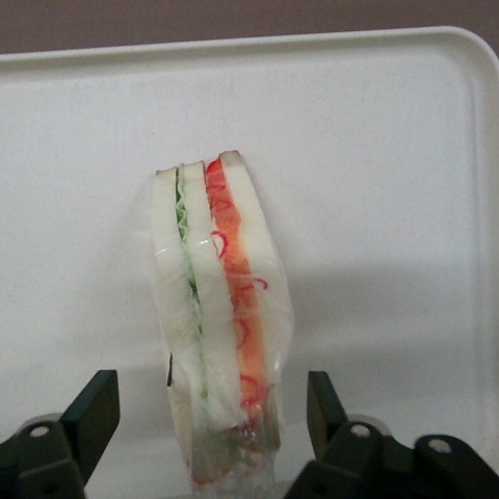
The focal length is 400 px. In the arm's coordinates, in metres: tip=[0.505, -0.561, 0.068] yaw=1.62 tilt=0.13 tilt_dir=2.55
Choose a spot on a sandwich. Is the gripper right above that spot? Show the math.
Sandwich: pixel (215, 312)
Going straight down, the gripper lands at: (215, 384)
Gap right in the picture ≈ 0.001 m
Gap up in the picture ≈ 0.031 m
Picture right, in the arm's axes = (cos(yaw), sin(yaw)) = (cos(1.62), sin(1.62)) = (-0.049, 0.999)
Picture up, in the arm's axes = (-sin(yaw), cos(yaw)) = (-0.999, -0.049)
Move = gap right × picture right + gap up × picture up = 0.001 × (-0.049, 0.999) + 0.031 × (-0.999, -0.049) = (-0.031, -0.001) m
New position = tip + move = (0.505, -0.561) + (-0.031, -0.001) = (0.474, -0.562) m
Length of the move = √((-0.031)² + (-0.001)²) = 0.031 m
Lined up (within 0.02 m)? 0.031 ≥ 0.02, so no
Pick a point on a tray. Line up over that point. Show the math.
Tray: pixel (410, 208)
Going straight down, the gripper lands at: (215, 384)
Gap right in the picture ≈ 0.112 m
Gap up in the picture ≈ 0.074 m
Picture right, in the arm's axes = (cos(yaw), sin(yaw)) = (cos(1.62), sin(1.62)) = (-0.049, 0.999)
Picture up, in the arm's axes = (-sin(yaw), cos(yaw)) = (-0.999, -0.049)
Move = gap right × picture right + gap up × picture up = 0.112 × (-0.049, 0.999) + 0.074 × (-0.999, -0.049) = (-0.079, 0.108) m
New position = tip + move = (0.505, -0.561) + (-0.079, 0.108) = (0.426, -0.453) m
Length of the move = √((-0.079)² + 0.108²) = 0.134 m
Lined up to begin with (within 0.02 m)? 0.134 ≥ 0.02, so no
